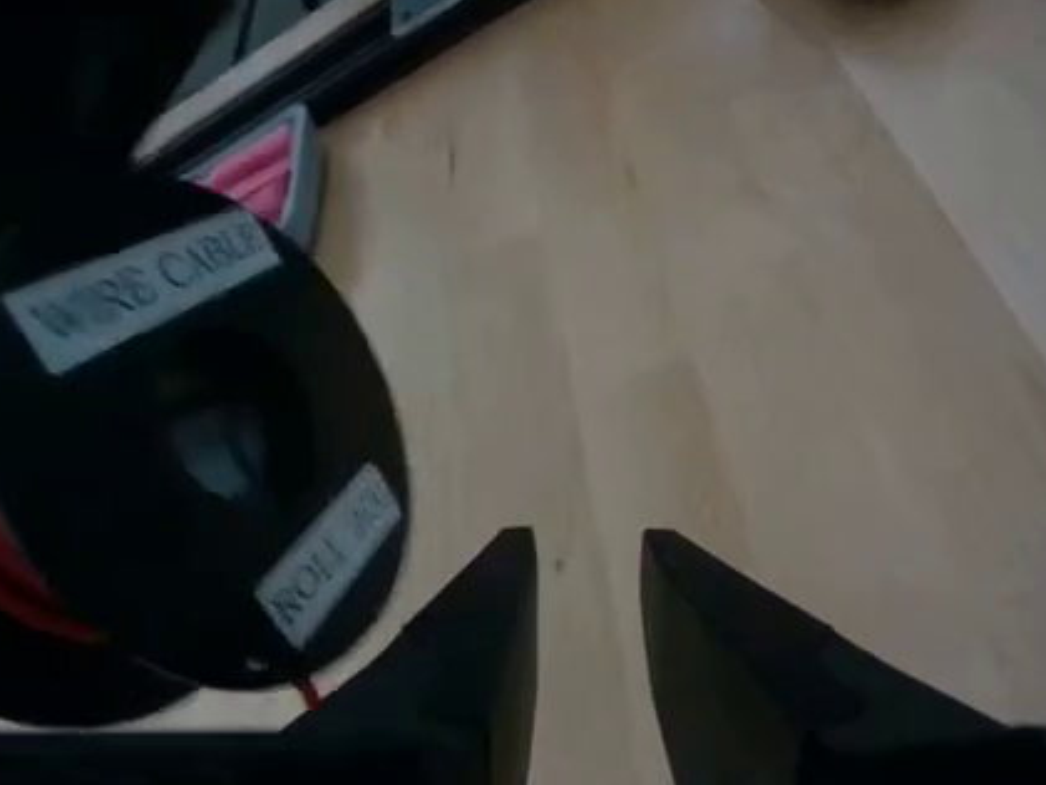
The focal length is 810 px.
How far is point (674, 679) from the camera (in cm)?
9.1
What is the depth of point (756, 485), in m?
0.231
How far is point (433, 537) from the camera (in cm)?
28.2
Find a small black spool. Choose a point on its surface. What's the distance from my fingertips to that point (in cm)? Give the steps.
Where the fingertips would meet: pixel (596, 570), depth ≈ 11.0 cm
Small black spool: pixel (187, 319), depth ≈ 10.4 cm
Ahead = object depth - fingertip depth = 10.4 - 11.0 = -0.6 cm
Right of the fingertips ≈ -5.3 cm
Down from the fingertips ≈ -3.3 cm
Straight-line distance = √(ahead² + right² + down²) = √((-0.6)² + (-5.3)² + (-3.3)²) = 6.3 cm
